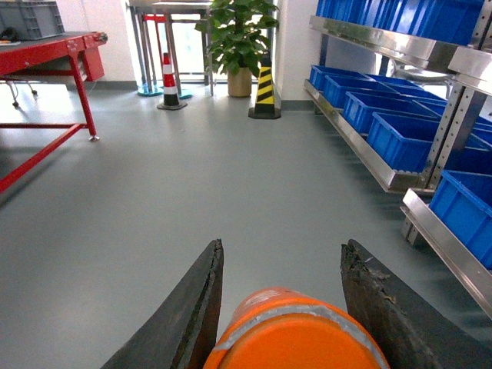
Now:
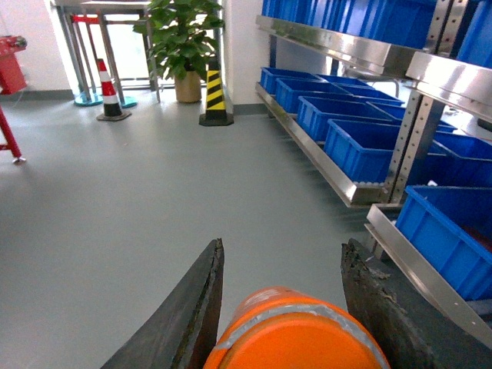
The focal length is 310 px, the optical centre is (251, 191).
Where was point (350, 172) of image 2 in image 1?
[390, 161]
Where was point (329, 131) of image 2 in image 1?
[373, 123]
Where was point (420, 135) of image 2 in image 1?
[460, 126]
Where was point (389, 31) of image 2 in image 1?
[436, 30]
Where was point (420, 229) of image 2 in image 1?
[451, 208]
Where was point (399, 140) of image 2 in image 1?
[439, 130]
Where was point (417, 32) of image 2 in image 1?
[463, 30]
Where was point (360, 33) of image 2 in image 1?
[408, 31]
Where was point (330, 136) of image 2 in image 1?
[373, 128]
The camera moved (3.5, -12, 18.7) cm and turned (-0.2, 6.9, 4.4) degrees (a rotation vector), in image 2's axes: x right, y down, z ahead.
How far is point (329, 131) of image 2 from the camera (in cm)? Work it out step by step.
Same point in image 1: (373, 123)
Lens distortion: small
Without the rotation = (373, 123) rotated by (0.2, -6.9, -4.4) degrees = (326, 117)
Disparity in y = 117 - 131 = -14 px
Pixels from centre = 117 - 191 = -74 px
Depth = (focal length * move down - pixels from centre * move ahead) / disparity = (310 * (-12) - (-74) * 18.7) / (-14) = (-3720 - (-1383.8)) / (-14) = -2336.2 / (-14) = 166.9 cm
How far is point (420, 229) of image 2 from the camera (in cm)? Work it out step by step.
Same point in image 1: (451, 208)
Lens distortion: small
Without the rotation = (451, 208) rotated by (0.2, -6.9, -4.4) degrees = (402, 193)
Disparity in y = 193 - 229 = -36 px
Pixels from centre = 193 - 191 = 2 px
Depth = (focal length * move down - pixels from centre * move ahead) / disparity = (310 * (-12) - 2 * 18.7) / (-36) = (-3720 - 37.4) / (-36) = -3757.4 / (-36) = 104.4 cm
